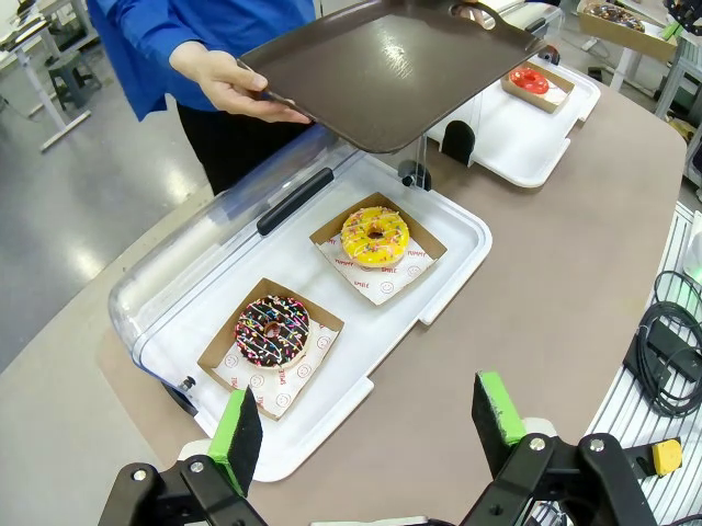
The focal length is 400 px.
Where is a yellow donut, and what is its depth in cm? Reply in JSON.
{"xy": [374, 232], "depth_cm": 54.6}
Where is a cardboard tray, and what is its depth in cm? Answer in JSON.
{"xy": [534, 99], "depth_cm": 70.5}
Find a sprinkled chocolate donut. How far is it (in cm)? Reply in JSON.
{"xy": [271, 331], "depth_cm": 46.6}
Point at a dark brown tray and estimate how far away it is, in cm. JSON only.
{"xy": [376, 70], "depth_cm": 45.4}
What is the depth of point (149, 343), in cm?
48.7
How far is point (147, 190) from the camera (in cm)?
190.2
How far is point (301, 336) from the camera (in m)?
0.46
